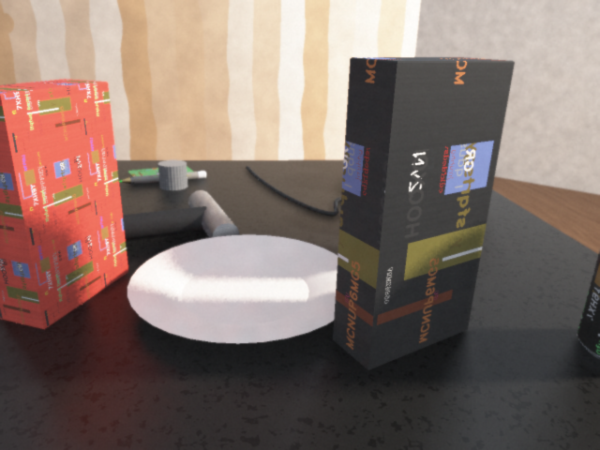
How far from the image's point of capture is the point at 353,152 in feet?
0.93

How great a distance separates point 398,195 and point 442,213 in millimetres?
40

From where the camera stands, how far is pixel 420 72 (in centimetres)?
25.1

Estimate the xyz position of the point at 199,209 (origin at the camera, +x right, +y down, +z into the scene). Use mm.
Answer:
(-103, -16, 503)

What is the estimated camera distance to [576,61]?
116.31 inches

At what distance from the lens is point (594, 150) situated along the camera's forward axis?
3.03 metres

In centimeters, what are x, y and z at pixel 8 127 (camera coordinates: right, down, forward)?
(-17.1, -5.7, 29.0)

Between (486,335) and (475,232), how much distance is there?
8.0cm

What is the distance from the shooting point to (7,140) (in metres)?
0.29

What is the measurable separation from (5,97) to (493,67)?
0.28 metres

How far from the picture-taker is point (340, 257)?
0.31m

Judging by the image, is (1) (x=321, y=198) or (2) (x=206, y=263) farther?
(1) (x=321, y=198)

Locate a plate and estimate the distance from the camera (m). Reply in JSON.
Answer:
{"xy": [237, 289], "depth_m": 0.392}

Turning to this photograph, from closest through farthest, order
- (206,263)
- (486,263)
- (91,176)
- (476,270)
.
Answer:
(476,270) < (91,176) < (206,263) < (486,263)

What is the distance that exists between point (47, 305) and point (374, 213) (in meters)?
0.23

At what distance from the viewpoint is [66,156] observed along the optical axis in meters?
0.34

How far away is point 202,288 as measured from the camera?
1.286 feet

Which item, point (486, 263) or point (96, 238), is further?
point (486, 263)

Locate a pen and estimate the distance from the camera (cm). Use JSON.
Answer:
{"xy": [157, 178], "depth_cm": 66.8}
